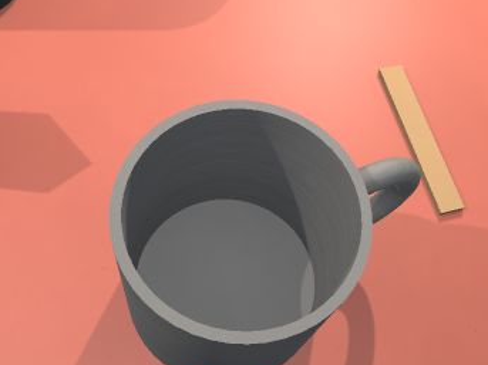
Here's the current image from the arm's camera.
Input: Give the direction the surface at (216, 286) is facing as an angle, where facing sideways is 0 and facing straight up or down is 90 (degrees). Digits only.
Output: 90
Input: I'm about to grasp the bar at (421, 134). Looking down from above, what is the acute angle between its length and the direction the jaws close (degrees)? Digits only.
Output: 74
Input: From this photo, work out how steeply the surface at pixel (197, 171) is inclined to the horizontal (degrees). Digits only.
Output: 90
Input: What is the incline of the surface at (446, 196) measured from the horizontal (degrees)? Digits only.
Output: 0
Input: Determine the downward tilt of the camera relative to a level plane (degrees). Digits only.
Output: 64
